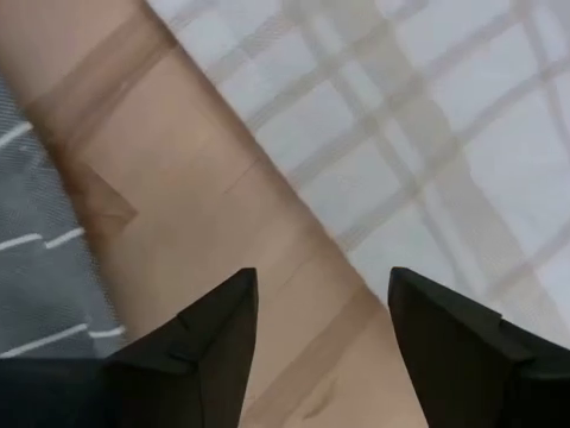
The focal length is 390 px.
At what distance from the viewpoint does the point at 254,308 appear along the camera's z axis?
97 millimetres

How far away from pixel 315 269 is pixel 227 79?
0.232 ft

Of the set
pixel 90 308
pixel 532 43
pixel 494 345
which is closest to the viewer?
pixel 494 345

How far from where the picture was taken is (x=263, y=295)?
0.430ft

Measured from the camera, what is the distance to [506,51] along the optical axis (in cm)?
15.3

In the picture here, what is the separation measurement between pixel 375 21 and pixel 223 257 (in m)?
0.10

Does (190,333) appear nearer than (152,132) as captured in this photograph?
Yes

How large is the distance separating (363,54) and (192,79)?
62 mm

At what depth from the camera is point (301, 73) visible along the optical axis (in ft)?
0.43

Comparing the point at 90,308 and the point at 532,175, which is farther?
the point at 532,175

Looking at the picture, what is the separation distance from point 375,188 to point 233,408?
9.2cm

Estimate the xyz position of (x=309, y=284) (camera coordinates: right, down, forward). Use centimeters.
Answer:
(0.8, 2.5, 13.6)

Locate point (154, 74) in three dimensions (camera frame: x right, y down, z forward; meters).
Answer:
(-0.041, -0.043, 0.118)

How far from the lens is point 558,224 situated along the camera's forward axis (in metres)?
0.16

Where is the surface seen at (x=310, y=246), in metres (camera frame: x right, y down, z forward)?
(0.009, 0.011, 0.135)

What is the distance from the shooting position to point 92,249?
115 mm

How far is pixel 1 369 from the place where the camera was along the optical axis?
0.113 ft

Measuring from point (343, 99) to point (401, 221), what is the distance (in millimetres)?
50

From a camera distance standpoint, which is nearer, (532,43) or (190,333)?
(190,333)

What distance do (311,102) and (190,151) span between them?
0.148 feet

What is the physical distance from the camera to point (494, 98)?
15.3cm

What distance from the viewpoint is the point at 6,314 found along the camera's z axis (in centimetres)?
10.7

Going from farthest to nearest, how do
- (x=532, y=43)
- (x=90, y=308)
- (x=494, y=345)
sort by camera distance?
1. (x=532, y=43)
2. (x=90, y=308)
3. (x=494, y=345)
